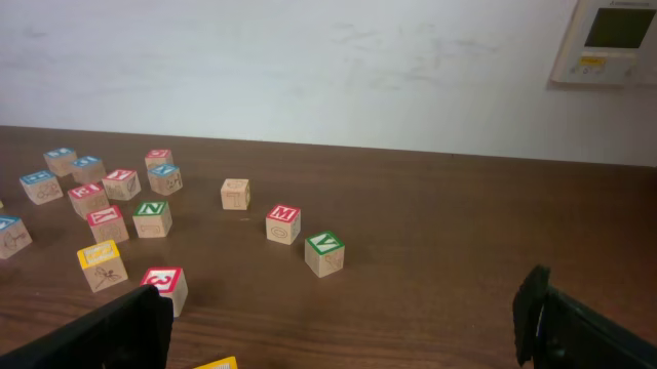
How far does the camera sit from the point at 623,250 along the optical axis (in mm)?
392

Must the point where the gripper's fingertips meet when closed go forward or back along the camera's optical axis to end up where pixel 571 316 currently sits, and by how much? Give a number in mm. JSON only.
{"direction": "back", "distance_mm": 23}

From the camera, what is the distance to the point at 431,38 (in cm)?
52.6

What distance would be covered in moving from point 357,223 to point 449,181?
194 millimetres

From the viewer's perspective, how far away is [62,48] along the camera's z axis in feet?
1.880

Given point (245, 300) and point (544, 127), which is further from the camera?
point (544, 127)

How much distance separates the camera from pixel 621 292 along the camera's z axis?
33.3 cm

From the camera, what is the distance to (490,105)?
0.571 m

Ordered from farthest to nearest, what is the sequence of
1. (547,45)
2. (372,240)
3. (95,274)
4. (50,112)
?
(50,112) > (547,45) > (372,240) > (95,274)

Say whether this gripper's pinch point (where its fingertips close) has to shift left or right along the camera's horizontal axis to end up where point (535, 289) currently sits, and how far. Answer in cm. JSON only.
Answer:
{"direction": "right", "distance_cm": 5.4}

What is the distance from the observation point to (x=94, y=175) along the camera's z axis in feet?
1.545

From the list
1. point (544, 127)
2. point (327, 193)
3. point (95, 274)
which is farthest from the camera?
point (544, 127)

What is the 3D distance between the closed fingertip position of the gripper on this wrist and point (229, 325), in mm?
223

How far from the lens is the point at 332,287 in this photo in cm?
32.4

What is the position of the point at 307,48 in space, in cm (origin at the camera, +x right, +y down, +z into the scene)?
(-3.0, -22.3, 54.7)

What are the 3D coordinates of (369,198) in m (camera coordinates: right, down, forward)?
(0.061, 0.021, 0.470)

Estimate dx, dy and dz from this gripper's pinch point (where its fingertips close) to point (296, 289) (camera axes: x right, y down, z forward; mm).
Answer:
(-28, 67, 226)

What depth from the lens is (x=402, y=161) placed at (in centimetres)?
58.1

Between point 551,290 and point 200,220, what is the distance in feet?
1.276

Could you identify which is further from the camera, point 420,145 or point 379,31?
point 420,145

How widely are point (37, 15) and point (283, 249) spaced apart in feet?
1.921

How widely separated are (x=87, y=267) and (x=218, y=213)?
0.154 metres

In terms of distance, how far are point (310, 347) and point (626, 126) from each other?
2.157 feet

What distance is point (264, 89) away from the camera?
58.5cm

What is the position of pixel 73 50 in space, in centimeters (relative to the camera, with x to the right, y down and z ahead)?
(-43.9, -23.2, 57.4)

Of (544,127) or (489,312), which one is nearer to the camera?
(489,312)

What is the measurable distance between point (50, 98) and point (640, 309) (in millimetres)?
915
